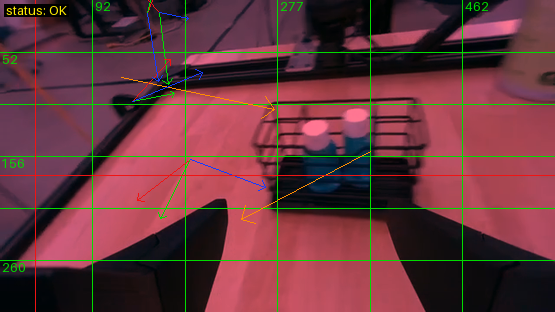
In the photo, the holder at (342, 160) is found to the right of the gripper.
